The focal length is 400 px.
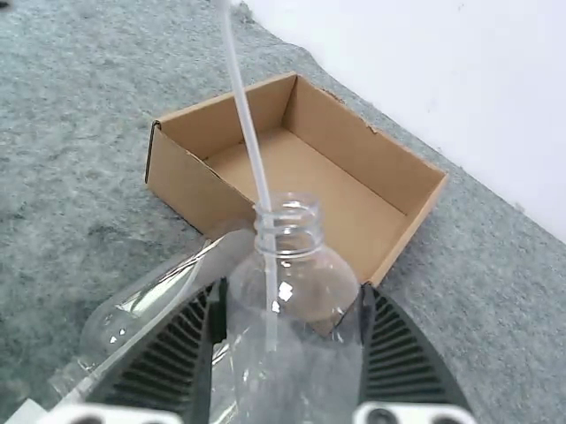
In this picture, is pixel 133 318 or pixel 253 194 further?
pixel 253 194

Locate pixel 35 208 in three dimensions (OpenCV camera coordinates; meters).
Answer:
(-0.141, -0.003, 0.220)

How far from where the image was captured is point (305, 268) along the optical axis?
0.383 feet

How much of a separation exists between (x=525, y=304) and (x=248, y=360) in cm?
27.7

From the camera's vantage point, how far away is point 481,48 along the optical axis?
0.387 m

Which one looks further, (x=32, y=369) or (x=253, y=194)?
(x=253, y=194)

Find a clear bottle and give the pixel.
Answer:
(292,282)

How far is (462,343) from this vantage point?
0.265 metres

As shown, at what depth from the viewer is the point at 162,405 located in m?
0.083

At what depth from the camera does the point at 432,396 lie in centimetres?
8.2

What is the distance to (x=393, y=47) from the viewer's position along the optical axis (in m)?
0.437

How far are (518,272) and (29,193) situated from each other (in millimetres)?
368

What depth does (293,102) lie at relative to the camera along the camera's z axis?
1.152 feet

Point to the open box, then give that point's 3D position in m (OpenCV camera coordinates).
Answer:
(354, 191), at (0.053, -0.018, 0.339)

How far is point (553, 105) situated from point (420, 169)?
0.543ft

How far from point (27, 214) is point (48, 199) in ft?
0.048

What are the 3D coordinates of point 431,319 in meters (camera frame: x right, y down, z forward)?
(0.094, 0.072, 0.270)

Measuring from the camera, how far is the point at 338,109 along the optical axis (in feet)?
1.087

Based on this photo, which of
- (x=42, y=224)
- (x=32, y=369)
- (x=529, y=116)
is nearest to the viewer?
(x=32, y=369)
